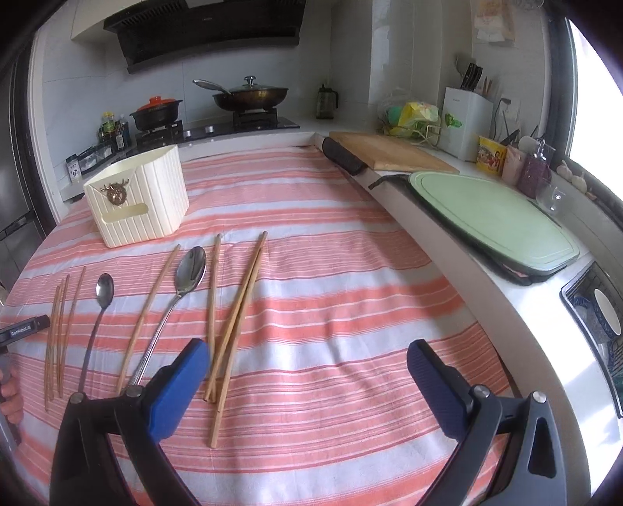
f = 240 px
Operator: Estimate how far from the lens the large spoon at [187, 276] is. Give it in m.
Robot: 0.26 m.
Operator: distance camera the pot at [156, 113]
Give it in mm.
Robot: 676 mm.
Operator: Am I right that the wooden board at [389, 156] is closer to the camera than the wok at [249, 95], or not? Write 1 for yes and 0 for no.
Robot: 1
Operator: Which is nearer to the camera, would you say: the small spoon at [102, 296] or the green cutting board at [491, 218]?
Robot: The small spoon.
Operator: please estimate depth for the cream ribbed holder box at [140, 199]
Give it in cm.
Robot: 28 cm.
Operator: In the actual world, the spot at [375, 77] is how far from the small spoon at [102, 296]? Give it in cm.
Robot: 102 cm.
